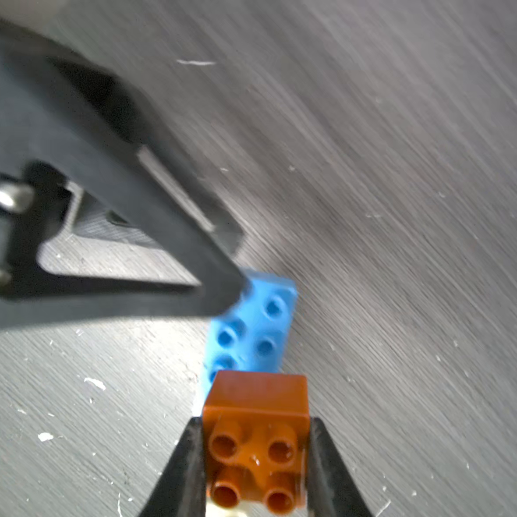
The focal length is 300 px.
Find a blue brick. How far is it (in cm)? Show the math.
Position in the image: (247, 334)
Endpoints: (209, 331), (284, 349)
Size in pixels = sqrt((284 - 209)^2 + (349 - 331)^2) = 77 px
Real size ≈ 3.2 cm
Depth = focal length * real size / size in pixels = 300 * 3.2 / 77 = 12.5 cm
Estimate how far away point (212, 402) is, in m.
0.087
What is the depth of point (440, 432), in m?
0.203
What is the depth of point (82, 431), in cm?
21.8
